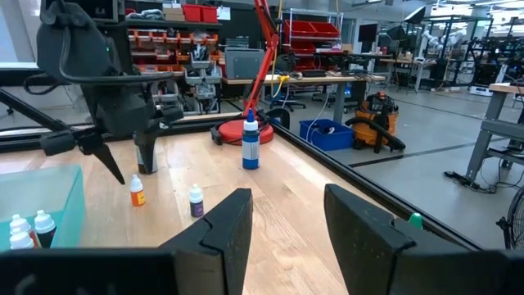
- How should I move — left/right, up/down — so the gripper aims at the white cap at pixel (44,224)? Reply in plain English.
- Needs 10.5 inches left and 5.3 inches down to point at the white cap at pixel (44,224).
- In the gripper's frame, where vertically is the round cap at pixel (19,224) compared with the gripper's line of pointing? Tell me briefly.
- 3.4 inches down in the wrist view.
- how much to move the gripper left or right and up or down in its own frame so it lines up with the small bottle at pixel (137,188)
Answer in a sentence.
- In gripper coordinates, pointing the fingers straight at the small bottle at pixel (137,188) calls for a shift of 8.0 inches left and 5.6 inches down.
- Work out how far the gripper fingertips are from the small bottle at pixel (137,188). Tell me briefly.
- approx 14.1 inches
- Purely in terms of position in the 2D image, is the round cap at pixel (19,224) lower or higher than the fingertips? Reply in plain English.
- In the 2D image, the round cap at pixel (19,224) appears lower than the fingertips.
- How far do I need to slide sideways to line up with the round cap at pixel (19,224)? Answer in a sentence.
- That's 8.7 inches left.
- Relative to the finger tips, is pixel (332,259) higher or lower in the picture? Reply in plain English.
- In the picture, pixel (332,259) appears lower than the finger tips.
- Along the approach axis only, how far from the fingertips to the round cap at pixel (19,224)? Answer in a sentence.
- That'd be 3.7 inches.
